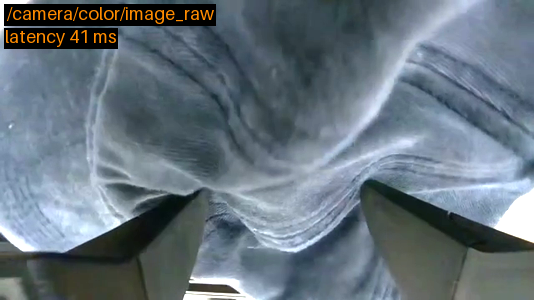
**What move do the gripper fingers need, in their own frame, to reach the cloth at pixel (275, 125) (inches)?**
Left by 0.3in, up by 1.3in, back by 0.6in.

